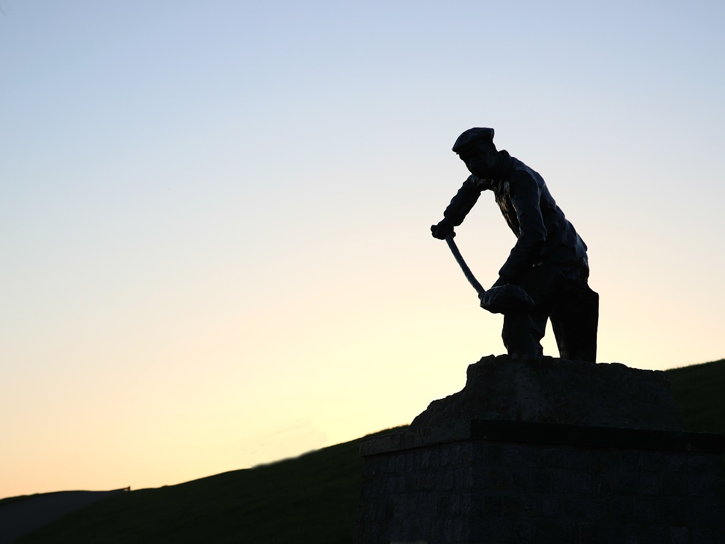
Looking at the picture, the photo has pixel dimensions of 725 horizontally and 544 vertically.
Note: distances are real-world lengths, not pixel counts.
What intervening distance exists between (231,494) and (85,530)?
432 centimetres

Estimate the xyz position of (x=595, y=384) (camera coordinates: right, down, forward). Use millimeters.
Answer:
(1984, 962, 7204)

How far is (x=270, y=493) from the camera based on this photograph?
866 inches

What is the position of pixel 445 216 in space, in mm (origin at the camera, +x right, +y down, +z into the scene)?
(824, -552, 8401)

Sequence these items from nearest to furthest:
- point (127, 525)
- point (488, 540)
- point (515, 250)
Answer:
point (488, 540) → point (515, 250) → point (127, 525)

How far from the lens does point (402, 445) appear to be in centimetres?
766

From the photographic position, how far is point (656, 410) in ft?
24.0

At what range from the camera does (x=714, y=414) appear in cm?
1647

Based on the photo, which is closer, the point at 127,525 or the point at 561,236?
the point at 561,236

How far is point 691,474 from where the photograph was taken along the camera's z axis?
7.12 m

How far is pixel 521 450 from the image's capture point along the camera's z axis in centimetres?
662

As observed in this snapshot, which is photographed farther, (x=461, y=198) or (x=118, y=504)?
(x=118, y=504)

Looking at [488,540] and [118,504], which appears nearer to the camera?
[488,540]

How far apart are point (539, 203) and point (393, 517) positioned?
3.12 meters

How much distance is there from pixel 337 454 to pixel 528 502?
1880cm

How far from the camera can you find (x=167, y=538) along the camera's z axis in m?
20.2

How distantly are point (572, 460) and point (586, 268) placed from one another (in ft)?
6.32

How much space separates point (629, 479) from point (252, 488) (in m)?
17.9

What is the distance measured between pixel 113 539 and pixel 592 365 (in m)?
17.5

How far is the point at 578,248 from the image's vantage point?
25.6ft

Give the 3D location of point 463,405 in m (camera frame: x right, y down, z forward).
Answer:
(0.84, 1.12, 7.08)

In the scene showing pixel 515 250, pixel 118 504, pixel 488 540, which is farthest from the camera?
pixel 118 504

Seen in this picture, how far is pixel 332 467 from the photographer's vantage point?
74.6 ft
